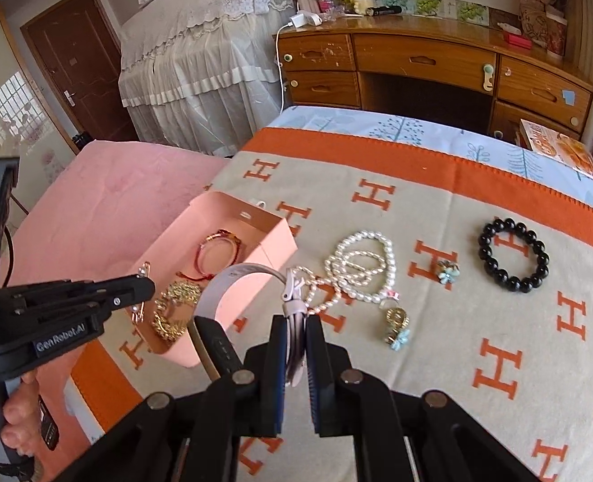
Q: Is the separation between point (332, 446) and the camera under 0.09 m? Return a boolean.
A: False
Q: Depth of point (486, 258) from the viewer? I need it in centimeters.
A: 22.5 cm.
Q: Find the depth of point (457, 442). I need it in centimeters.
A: 4.6 cm.
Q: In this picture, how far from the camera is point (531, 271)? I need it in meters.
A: 0.207 m.
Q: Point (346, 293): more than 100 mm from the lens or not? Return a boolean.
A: True
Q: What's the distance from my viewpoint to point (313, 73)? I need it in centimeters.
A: 95.9 cm.
